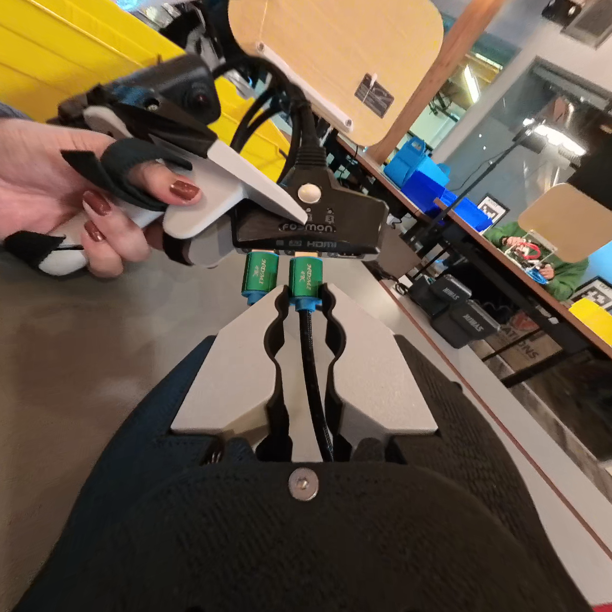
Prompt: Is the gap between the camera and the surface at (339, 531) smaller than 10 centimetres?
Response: Yes

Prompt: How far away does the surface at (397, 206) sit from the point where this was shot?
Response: It's about 175.8 centimetres away.

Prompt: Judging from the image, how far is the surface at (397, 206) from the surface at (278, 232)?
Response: I'd say 184.7 centimetres.

